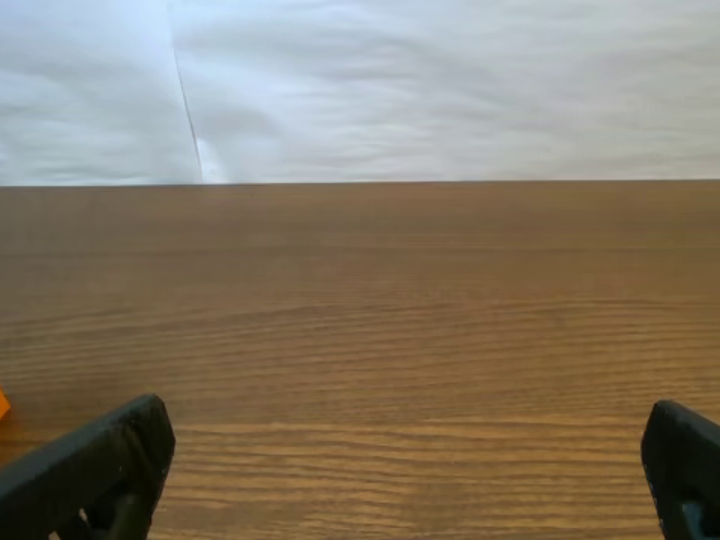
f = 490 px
[request] Pixel column 54, row 336 and pixel column 228, row 233: which one is nearer to the camera?
[reply] pixel column 54, row 336
[request] Quick one: depth of the plain white backdrop at column 528, row 90?
[reply] 562 millimeters
[request] If you measured from the camera, would pixel column 383, row 173 or pixel column 269, row 339 be closer?
[reply] pixel column 269, row 339
[request] depth from camera for pixel column 425, row 218
[reply] 546 millimeters
[request] For pixel column 477, row 116 and pixel column 453, row 482, whose distance to the camera is larger?
[reply] pixel column 477, row 116
